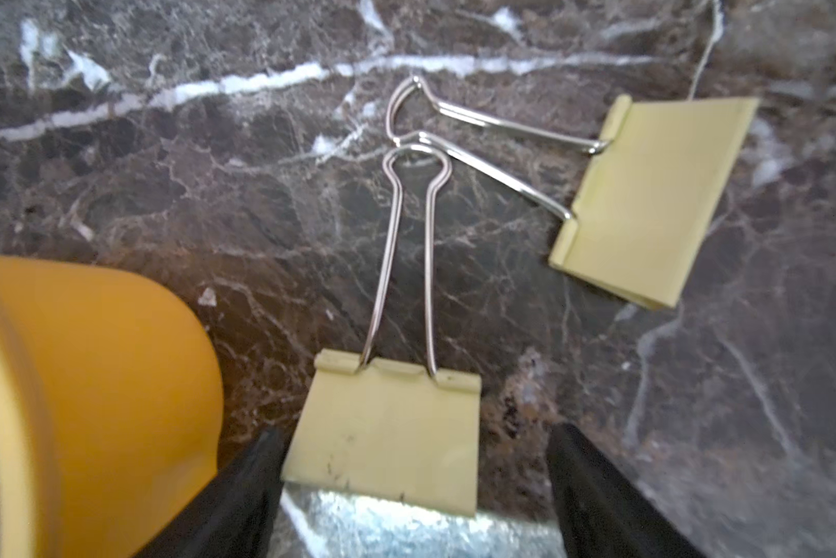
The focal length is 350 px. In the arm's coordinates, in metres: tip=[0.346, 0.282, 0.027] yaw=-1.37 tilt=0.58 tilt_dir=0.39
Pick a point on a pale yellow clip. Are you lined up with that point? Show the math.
Pale yellow clip: at (387, 421)
Going straight down, the gripper lands at: (414, 447)
Error right in the image ≈ -0.008 m
Error up in the image ≈ 0.006 m
Image right, in the arm's axes = (cos(yaw), sin(yaw)) = (cos(-1.37), sin(-1.37)) = (0.199, -0.980)
Image up, in the arm's axes = (-sin(yaw), cos(yaw)) = (0.980, 0.199)
Move = error right · image right + error up · image up = -0.008 · (0.199, -0.980) + 0.006 · (0.980, 0.199) = (0.004, 0.009) m
Goal = tip + move = (0.346, 0.282) + (0.004, 0.009) = (0.350, 0.291) m
Length of the move = √(0.004² + 0.009²) = 0.010 m
Lined up (within 0.02 m)? 0.010 < 0.02, so yes
